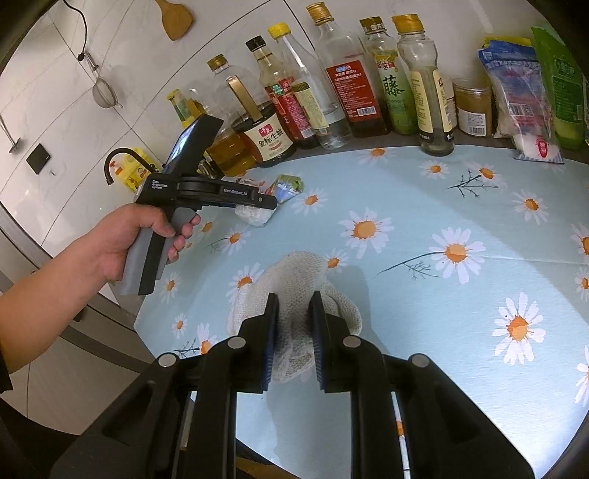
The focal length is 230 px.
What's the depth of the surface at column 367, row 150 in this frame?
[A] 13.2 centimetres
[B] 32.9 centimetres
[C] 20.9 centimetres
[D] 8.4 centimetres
B
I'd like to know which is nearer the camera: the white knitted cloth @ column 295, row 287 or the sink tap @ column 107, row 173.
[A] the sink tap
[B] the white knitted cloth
B
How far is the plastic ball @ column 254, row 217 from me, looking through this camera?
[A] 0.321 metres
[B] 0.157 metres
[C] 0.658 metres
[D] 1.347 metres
A
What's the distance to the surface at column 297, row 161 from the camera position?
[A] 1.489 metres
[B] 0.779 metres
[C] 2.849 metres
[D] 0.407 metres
D
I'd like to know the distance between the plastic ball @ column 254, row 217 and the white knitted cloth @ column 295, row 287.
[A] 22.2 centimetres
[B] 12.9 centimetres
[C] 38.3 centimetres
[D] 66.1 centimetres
A
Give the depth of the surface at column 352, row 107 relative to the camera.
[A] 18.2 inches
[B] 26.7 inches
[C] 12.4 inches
C
